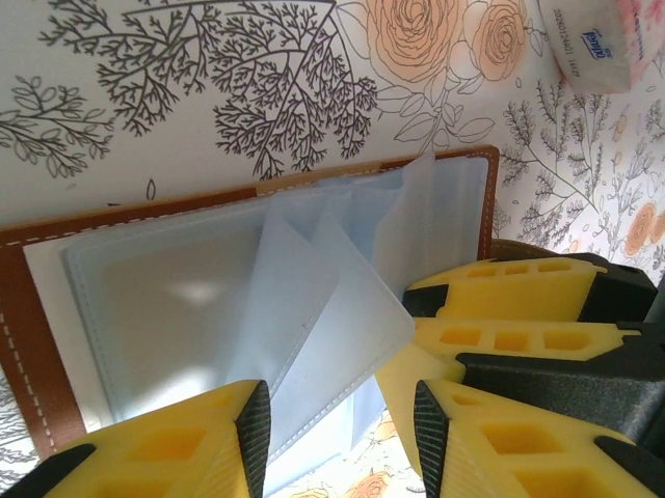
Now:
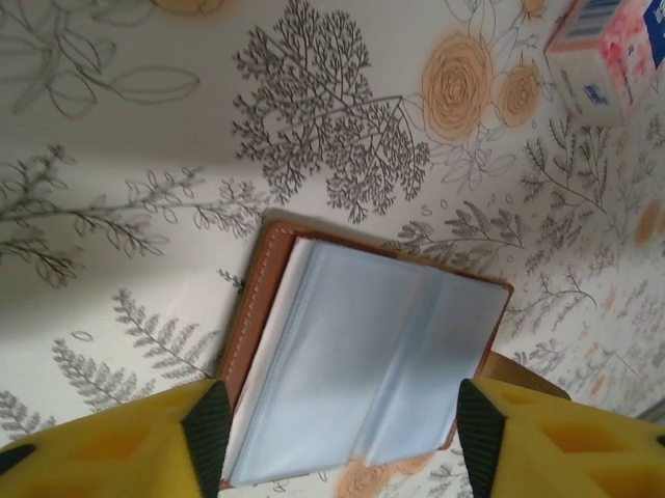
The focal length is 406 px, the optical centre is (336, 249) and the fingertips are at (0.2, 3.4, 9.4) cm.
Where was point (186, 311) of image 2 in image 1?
out of view
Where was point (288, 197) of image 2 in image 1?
[148, 125]
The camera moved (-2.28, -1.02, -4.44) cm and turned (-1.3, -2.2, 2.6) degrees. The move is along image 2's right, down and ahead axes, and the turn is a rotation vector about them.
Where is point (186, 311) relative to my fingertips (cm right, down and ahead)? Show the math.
Match in image 1: out of view, so can't triangulate
Estimated depth ≈ 12.5 cm
Right of the camera = (x - centre x) × depth / focal length = (186 - 336) × 12.5 / 406 = -4.6 cm
Down from the camera = (y - centre y) × depth / focal length = (311 - 249) × 12.5 / 406 = 1.9 cm
From the fingertips = (right, down, depth) - fingertips = (-4.6, 1.9, 12.5) - (0.2, 3.4, 9.4) = (-4.8, -1.5, 3.1) cm
Between the fingers? no
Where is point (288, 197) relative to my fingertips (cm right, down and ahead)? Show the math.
Match in image 1: (148, 125)
Lens distortion: small
With the camera's turn undone = (148, 125) rotated by (1.3, 2.2, -2.6) degrees = (160, 125)
Shift in x = 160 - 288 = -128 px
Pixels from centre = 160 - 336 = -176 px
Depth = (focal length × move right - pixels from centre × move ahead) / shift = (406 × (-2.28) - (-176) × (-4.44)) / (-128) = (-925.68 - 781.44) / (-128) = -1707.12 / (-128) = 13.3 cm
Right of the camera = (x - centre x) × depth / focal length = (288 - 336) × 13.3 / 406 = -1.6 cm
Down from the camera = (y - centre y) × depth / focal length = (197 - 249) × 13.3 / 406 = -1.7 cm
From the fingertips = (right, down, depth) - fingertips = (-1.6, -1.7, 13.3) - (0.2, 3.4, 9.4) = (-1.8, -5.1, 3.9) cm
Between the fingers? no
